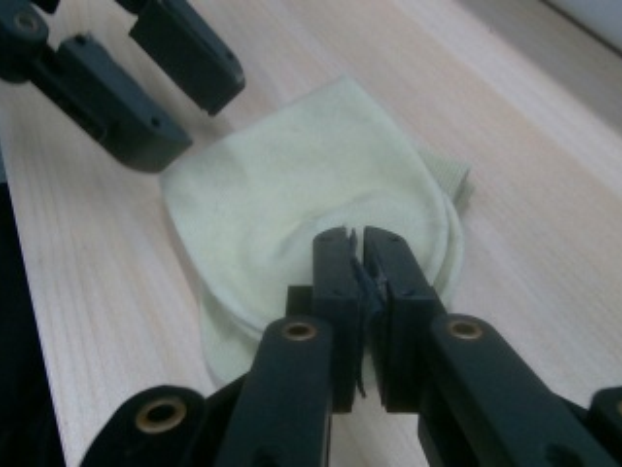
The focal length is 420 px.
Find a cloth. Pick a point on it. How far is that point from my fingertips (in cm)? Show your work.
Where the fingertips would meet: pixel (349, 258), depth: about 11.2 cm
Cloth: pixel (317, 170), depth: about 13.3 cm
Forward = object depth - fingertip depth = 13.3 - 11.2 = 2.1 cm
Right of the fingertips: about -0.8 cm
Down from the fingertips: about -2.6 cm
Straight-line distance = sqrt(forward^2 + right^2 + down^2) = sqrt(2.1^2 + (-0.8)^2 + (-2.6)^2) = 3.4 cm
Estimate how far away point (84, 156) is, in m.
0.173
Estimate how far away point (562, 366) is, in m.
0.119
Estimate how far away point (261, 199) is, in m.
0.132
